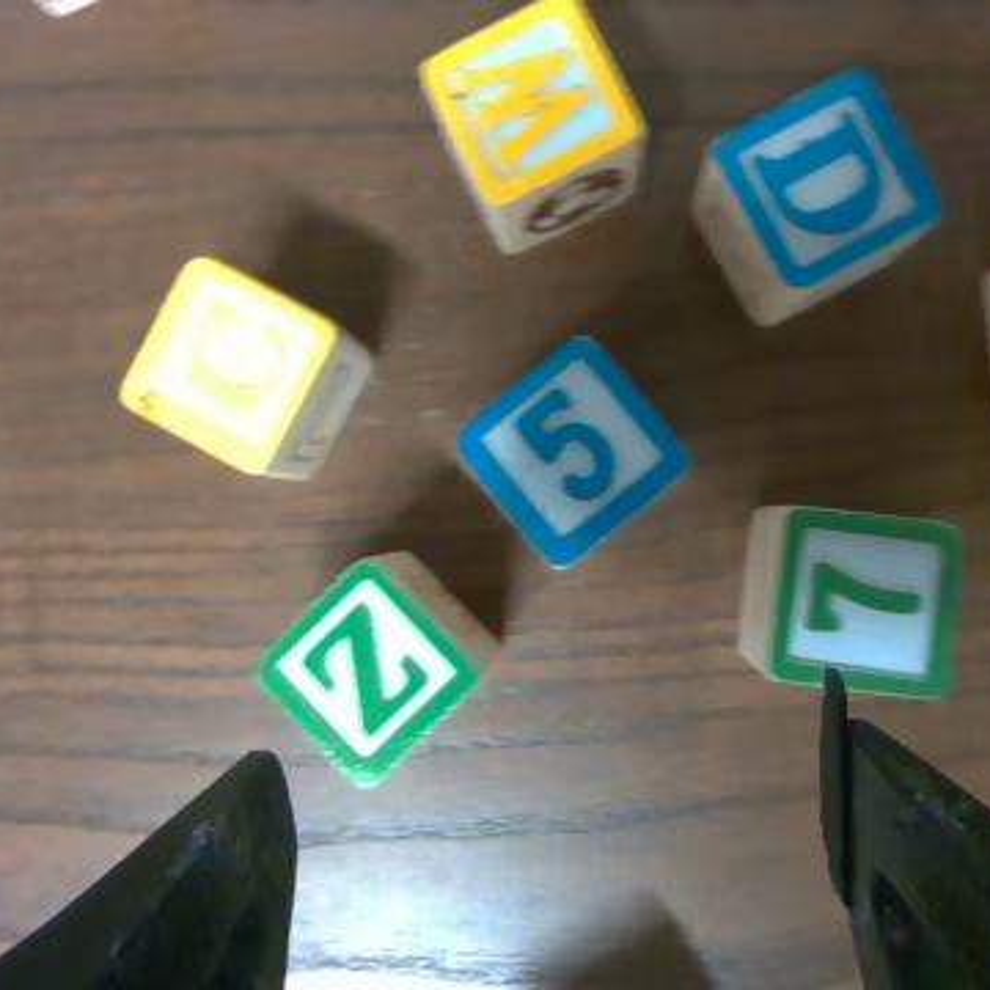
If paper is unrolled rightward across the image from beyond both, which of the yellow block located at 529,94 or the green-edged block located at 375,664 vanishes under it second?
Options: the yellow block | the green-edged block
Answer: the yellow block
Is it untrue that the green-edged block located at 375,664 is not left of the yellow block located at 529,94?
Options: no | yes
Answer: yes
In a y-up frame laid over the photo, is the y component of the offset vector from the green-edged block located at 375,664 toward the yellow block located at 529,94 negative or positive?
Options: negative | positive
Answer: positive
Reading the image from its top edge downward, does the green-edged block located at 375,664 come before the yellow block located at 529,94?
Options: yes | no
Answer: no
